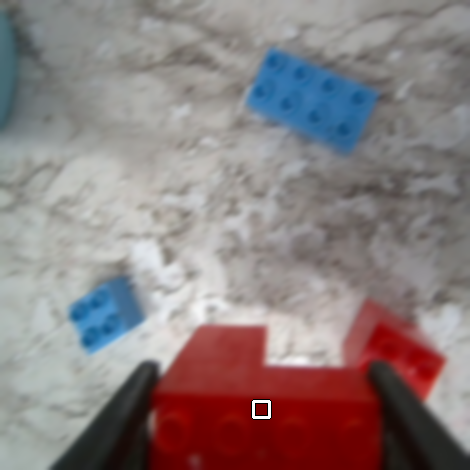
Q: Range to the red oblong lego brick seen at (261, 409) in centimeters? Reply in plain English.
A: I'd estimate 6.8 cm.
